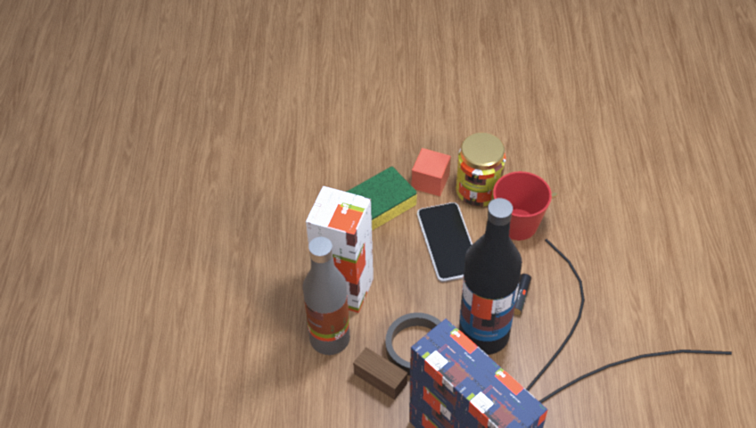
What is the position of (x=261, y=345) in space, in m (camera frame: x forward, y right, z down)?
(1.496, -0.171, 0.193)

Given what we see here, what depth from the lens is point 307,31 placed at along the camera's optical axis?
74.88 inches

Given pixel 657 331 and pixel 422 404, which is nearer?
pixel 422 404

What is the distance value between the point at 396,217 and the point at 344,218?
26.1 cm

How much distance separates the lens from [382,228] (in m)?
1.622

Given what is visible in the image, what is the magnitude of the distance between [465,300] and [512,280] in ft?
0.294

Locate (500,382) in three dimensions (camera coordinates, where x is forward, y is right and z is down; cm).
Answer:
(122.2, 14.7, 20.2)

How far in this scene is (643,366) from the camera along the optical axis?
1466 mm

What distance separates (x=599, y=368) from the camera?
4.788ft

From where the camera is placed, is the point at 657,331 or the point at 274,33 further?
the point at 274,33

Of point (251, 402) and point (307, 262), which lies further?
point (307, 262)

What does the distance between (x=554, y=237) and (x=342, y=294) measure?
0.402 m

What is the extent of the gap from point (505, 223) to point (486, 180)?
1.069ft

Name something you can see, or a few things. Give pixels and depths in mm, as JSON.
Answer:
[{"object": "box", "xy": [346, 238], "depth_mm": 1382}]

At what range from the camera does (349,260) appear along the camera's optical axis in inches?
56.03

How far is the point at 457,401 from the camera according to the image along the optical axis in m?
1.237

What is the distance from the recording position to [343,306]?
140.5cm

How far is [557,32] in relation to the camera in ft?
6.201
